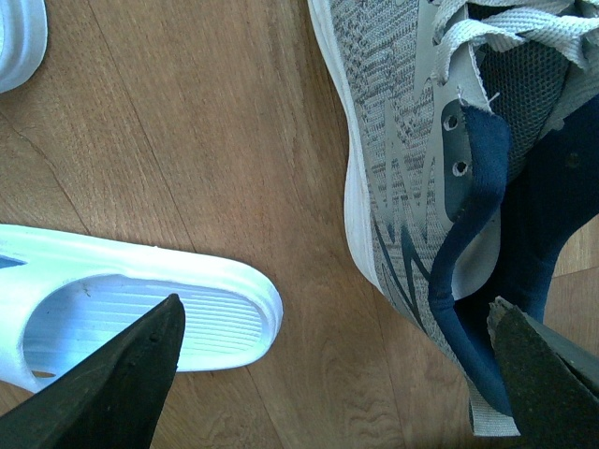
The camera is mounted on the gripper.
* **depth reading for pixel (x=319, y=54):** 196 mm.
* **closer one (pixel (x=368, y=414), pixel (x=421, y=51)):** Pixel (x=421, y=51).
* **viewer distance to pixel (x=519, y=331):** 86 mm.
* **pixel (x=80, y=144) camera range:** 207 mm.
